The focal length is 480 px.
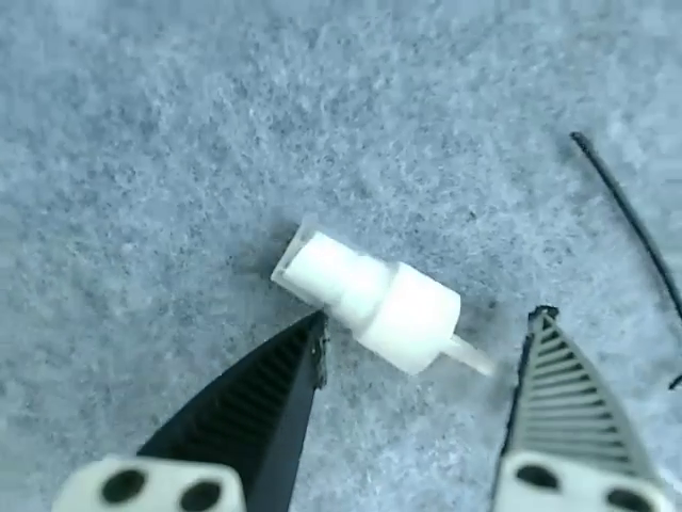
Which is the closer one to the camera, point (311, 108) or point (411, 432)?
point (311, 108)

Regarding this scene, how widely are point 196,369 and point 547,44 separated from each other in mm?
116

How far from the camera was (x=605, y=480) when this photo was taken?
7.1 cm

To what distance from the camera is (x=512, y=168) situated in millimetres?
114

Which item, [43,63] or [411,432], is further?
[411,432]

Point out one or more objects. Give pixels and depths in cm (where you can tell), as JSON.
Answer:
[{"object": "grey carpet", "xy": [160, 128], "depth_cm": 11.1}, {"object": "thin black cable tie", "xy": [629, 212]}]

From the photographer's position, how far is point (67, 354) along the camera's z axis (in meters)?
0.127

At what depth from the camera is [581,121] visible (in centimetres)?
11.1

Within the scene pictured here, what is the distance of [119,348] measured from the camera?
4.97 inches

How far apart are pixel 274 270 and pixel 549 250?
6.9 centimetres

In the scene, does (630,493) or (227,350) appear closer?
(630,493)

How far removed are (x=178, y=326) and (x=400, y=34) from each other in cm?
8.9

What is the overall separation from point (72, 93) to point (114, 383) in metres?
0.073

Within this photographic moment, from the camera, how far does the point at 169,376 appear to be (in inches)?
5.06

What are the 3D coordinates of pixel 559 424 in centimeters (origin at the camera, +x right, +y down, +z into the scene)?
(3.9, 3.0, 8.6)

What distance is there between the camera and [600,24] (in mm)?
106

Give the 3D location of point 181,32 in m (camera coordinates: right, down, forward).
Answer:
(-0.034, -0.049, 0.105)

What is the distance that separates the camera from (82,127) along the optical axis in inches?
4.37
